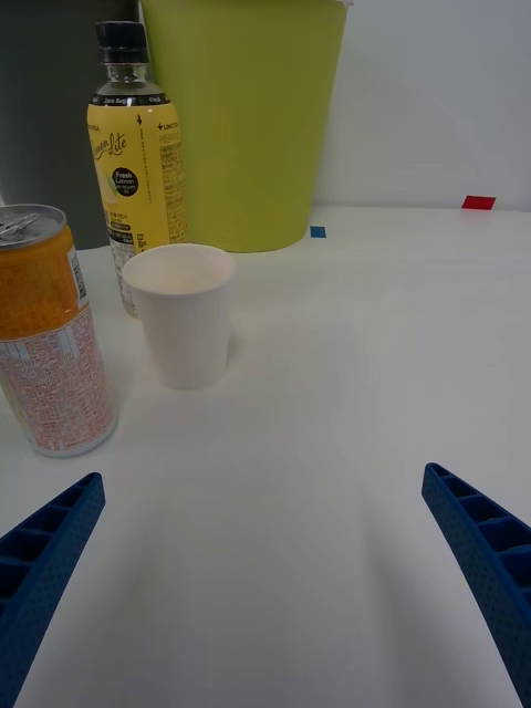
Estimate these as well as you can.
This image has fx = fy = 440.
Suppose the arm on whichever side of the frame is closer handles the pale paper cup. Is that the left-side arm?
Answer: yes
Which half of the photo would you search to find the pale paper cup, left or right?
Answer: left
